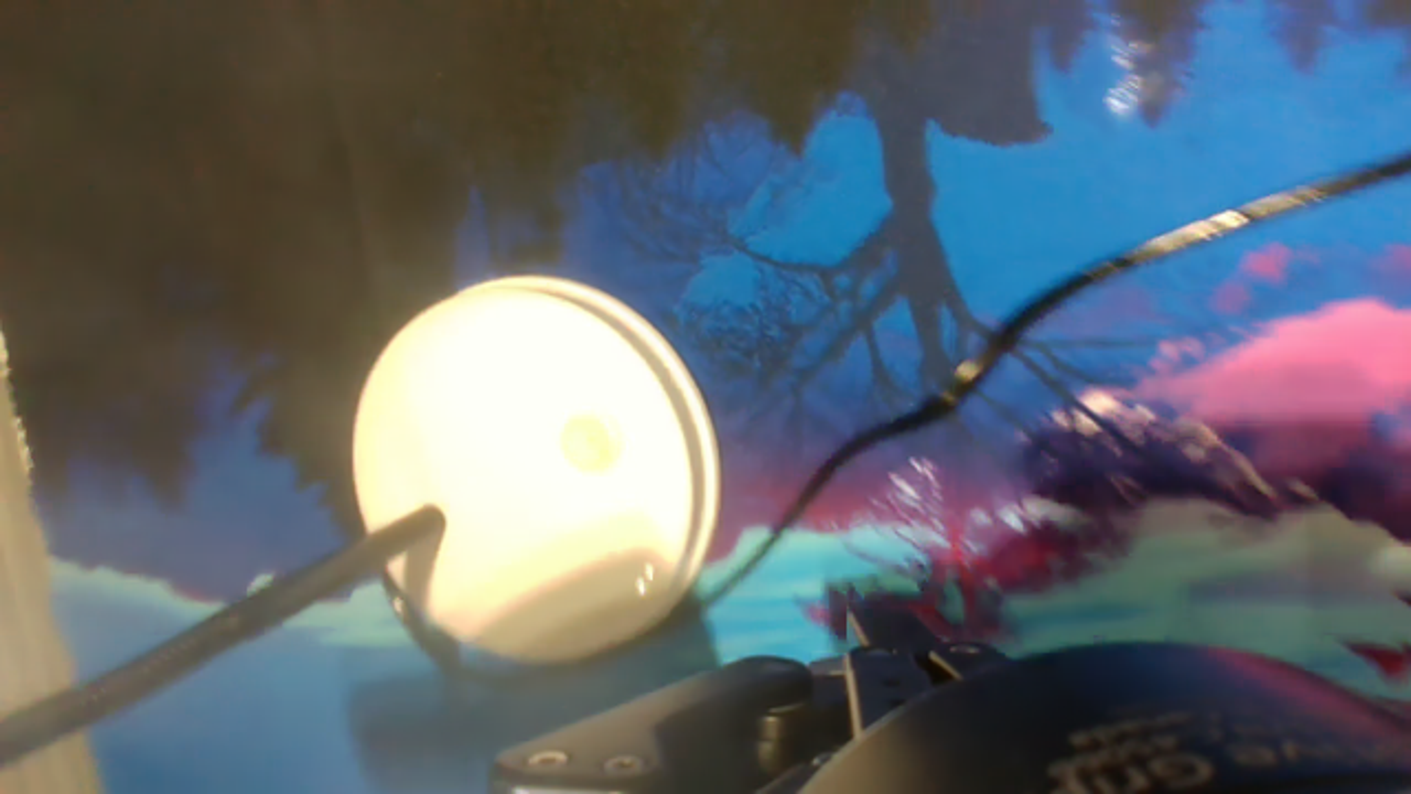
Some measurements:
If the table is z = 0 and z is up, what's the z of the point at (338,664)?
0.0 centimeters
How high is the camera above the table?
32.4 centimeters
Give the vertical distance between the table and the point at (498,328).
2.5 centimeters
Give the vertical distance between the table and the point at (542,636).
2.3 centimeters
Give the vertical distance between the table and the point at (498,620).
2.6 centimeters
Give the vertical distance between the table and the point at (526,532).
2.9 centimeters
